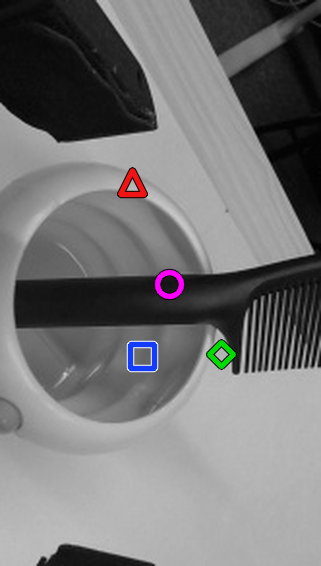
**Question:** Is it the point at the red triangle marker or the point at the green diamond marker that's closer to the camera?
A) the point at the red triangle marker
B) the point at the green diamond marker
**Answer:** A)

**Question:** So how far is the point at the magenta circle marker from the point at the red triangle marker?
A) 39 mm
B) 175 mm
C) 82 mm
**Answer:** A)

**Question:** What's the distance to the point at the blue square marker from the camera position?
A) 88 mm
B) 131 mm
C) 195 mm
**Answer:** C)

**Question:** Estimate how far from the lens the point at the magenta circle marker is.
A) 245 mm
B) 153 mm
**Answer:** B)

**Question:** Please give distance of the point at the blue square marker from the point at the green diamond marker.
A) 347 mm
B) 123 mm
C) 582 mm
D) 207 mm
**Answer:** B)

